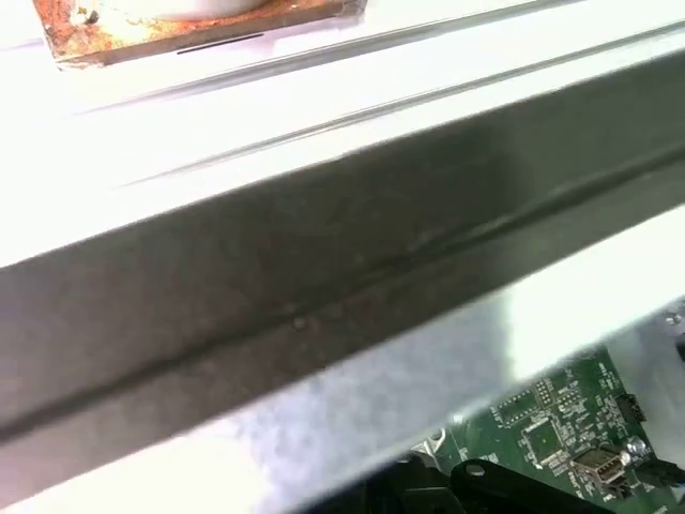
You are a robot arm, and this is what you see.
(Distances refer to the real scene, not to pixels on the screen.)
- Distance (the point at 596,429, the point at 44,85): 12 inches
- measured depth of the point at 44,85: 7 inches
- the point at 596,429 range from camera: 8 inches
- the point at 417,479 range from camera: 5 inches
- the point at 102,46 range from camera: 8 inches
- the point at 621,486 camera range: 7 inches
- farther-by the point at 471,25 vs the point at 119,75: 2 inches
